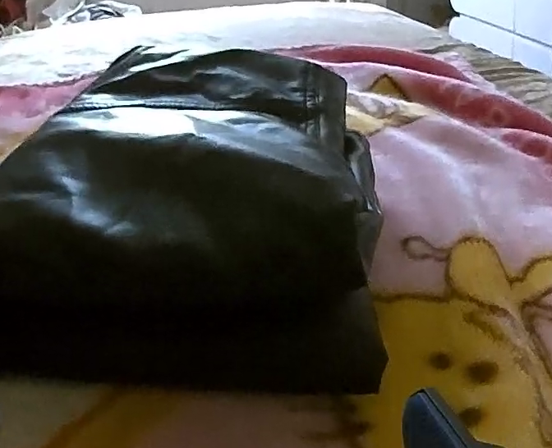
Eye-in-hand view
- Tell me how far into the scene the surface at (x=403, y=285) sits, measured from the camera. (Unit: cm)
= 27.4
- What's the length of the vector from the surface at (x=403, y=285) to the surface at (x=217, y=71)? (Unit: cm)
= 19.0
- Is it more than 10 centimeters from the camera to the surface at (x=433, y=347)? Return a boolean.
= true
- I need to know which of the surface at (x=469, y=240) and the surface at (x=526, y=199) is farther from the camera.
= surface at (x=526, y=199)
